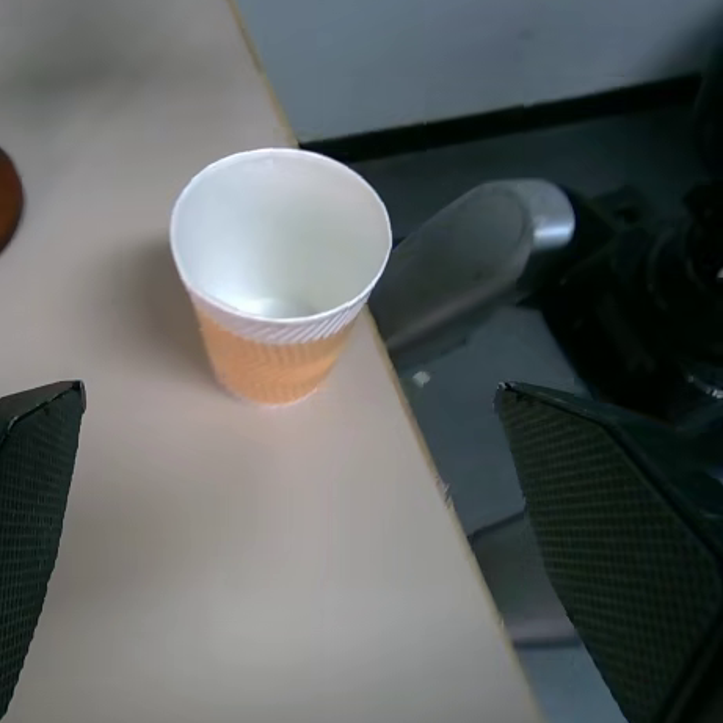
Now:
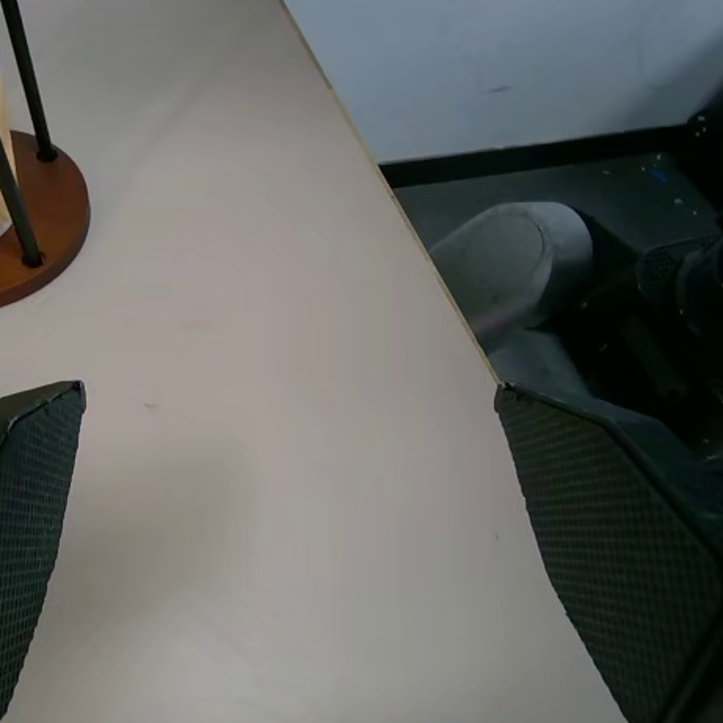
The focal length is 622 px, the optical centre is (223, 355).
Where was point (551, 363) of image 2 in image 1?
[533, 340]
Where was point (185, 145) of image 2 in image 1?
[122, 138]
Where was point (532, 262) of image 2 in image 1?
[511, 238]
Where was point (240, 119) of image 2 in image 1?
[177, 111]
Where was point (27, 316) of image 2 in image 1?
out of view
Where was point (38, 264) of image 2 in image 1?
out of view
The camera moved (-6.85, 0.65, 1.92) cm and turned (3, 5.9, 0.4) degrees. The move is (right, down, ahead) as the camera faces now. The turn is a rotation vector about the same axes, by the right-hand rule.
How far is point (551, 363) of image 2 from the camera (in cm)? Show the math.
Match in image 1: (533, 340)
Lens distortion: small
Corrected for the turn = (533, 340) rotated by (-3, -5.9, -0.4) degrees = (457, 371)
Parallax in x = 457 − 551 = -94 px
Pixels from centre = 457 − 223 = 234 px
Depth = (focal length × move right − pixels from centre × move ahead) / parallax = (622 × (-6.85) − 234 × 1.92) / (-94) = (-4260.7 − 449.28) / (-94) = -4709.98 / (-94) = 50.1 cm
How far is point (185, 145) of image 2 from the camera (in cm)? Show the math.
Match in image 1: (122, 138)
Lens distortion: small
Corrected for the turn = (122, 138) rotated by (-3, -5.9, -0.4) degrees = (56, 170)
Parallax in x = 56 − 185 = -129 px
Pixels from centre = 56 − 223 = -167 px
Depth = (focal length × move right − pixels from centre × move ahead) / parallax = (622 × (-6.85) − (-167) × 1.92) / (-129) = (-4260.7 − (-320.64)) / (-129) = -3940.06 / (-129) = 30.5 cm
